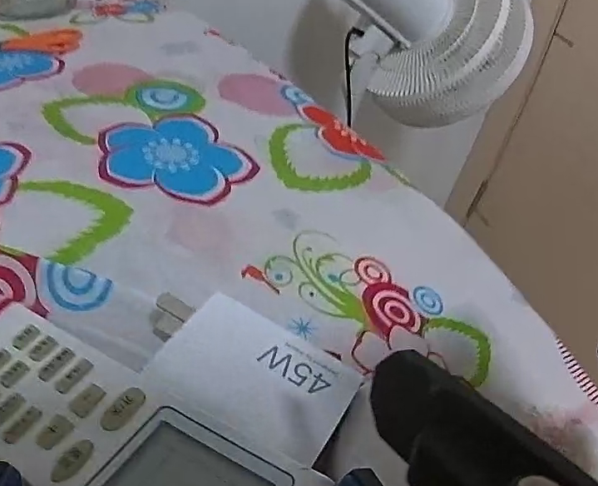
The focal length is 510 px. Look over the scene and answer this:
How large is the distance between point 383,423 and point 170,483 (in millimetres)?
50

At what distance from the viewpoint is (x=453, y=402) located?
8.1 centimetres

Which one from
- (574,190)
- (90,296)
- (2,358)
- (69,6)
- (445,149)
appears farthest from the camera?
(445,149)

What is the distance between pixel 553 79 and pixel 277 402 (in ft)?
3.68

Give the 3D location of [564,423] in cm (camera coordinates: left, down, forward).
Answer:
(-12.2, 7.1, 19.5)

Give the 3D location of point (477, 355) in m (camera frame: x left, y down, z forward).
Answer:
(-0.079, 0.045, 0.209)

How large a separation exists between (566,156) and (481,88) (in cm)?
56.9

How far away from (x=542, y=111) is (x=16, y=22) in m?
1.05

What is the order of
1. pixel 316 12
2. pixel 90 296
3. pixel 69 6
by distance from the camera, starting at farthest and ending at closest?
1. pixel 316 12
2. pixel 69 6
3. pixel 90 296

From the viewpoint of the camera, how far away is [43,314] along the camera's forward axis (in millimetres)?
167

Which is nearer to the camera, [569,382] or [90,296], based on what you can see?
[90,296]

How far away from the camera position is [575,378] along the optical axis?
0.22 m

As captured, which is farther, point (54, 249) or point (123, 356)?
point (54, 249)

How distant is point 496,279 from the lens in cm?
25.2

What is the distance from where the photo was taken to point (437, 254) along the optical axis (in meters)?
0.25

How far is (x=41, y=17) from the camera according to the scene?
0.39 metres

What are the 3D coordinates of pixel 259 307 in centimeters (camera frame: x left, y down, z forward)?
(1.5, 2.5, 19.7)

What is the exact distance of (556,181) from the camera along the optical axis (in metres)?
1.07

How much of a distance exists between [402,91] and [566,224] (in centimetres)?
64.4

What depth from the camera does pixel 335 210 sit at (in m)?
0.26

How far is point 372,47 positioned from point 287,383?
60.3 cm

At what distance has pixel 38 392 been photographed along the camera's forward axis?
119 mm

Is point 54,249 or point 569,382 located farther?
point 569,382
